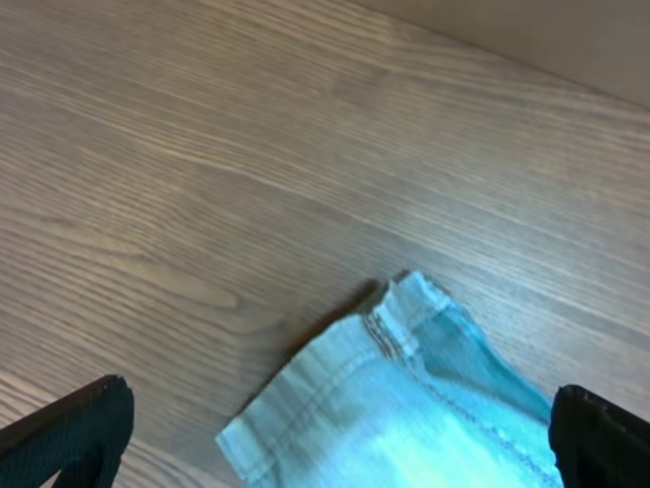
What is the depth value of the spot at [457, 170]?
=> I'd say 13.1 inches.
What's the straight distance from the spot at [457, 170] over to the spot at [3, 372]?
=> I'd say 14.9 inches.
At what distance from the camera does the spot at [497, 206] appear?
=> That's 12.8 inches.
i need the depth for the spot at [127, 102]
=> 14.4 inches or so.
